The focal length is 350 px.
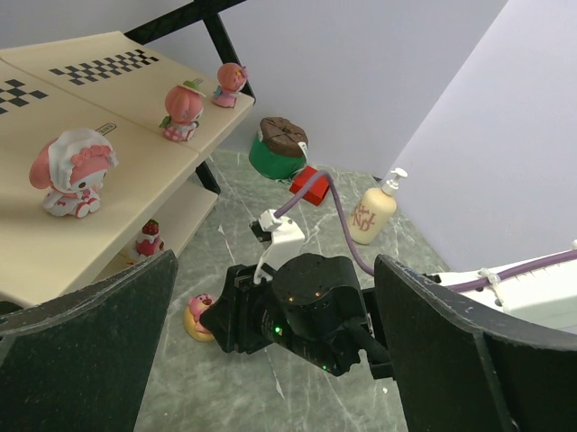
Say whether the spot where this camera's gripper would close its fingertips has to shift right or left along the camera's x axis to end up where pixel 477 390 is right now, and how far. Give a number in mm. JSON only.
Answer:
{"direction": "right", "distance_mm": 43}

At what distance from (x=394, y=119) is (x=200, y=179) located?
0.62 meters

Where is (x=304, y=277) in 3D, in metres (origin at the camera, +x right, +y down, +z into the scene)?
(0.014, 0.050, 0.300)

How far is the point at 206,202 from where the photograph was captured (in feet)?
2.16

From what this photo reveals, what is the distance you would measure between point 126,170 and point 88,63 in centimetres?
22.9

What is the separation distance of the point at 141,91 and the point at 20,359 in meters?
0.44

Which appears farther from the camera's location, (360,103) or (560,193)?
(360,103)

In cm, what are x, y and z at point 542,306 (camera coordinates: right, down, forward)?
(21.2, 7.3, 29.0)

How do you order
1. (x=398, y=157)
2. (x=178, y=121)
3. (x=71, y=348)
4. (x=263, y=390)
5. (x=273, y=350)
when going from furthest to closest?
(x=398, y=157) > (x=273, y=350) > (x=263, y=390) > (x=178, y=121) > (x=71, y=348)

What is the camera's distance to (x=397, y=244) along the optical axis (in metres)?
0.90

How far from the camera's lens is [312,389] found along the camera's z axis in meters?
0.49

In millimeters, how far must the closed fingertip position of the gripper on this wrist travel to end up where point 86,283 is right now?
158

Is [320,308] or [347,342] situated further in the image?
[347,342]

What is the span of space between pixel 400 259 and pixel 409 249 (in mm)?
69

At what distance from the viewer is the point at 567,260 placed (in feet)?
0.99

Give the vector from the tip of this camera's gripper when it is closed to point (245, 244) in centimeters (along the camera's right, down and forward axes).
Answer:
(-7.2, 3.1, 51.1)

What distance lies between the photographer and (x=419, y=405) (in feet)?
0.32

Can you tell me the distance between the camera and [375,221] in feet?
2.55

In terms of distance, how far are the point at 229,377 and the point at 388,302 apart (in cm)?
39.0

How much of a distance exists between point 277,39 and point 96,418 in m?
0.80

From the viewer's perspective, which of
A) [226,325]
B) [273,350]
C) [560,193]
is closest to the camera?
[226,325]

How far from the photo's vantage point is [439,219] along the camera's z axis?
1.00m

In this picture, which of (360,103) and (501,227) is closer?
(501,227)

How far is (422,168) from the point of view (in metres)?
1.06

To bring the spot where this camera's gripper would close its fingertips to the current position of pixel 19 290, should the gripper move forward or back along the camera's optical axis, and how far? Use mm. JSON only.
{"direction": "forward", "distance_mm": 52}

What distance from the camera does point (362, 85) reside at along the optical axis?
90.8cm

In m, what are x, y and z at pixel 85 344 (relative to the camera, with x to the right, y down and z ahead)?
(-0.049, 0.030, 0.084)
